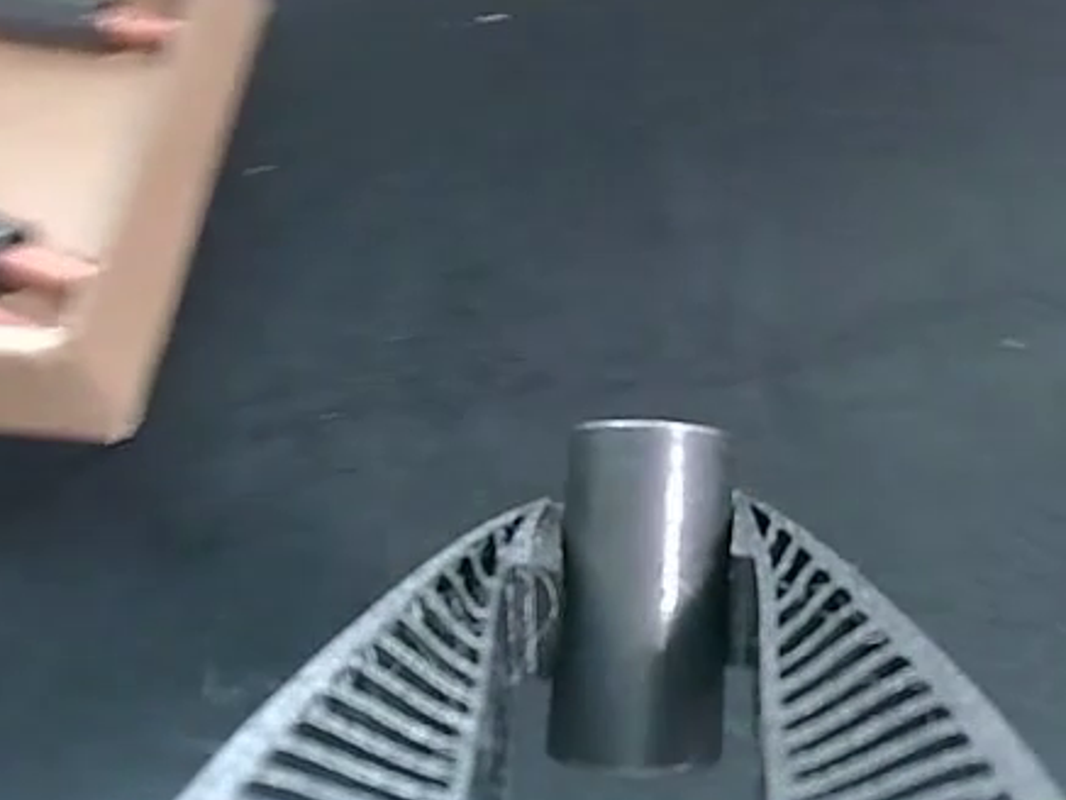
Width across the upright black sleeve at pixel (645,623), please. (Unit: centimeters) Looks like 1.9 centimeters.
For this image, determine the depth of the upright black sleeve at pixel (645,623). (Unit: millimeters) I'd say 122 millimeters.
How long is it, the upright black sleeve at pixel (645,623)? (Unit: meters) Probably 0.038 meters.
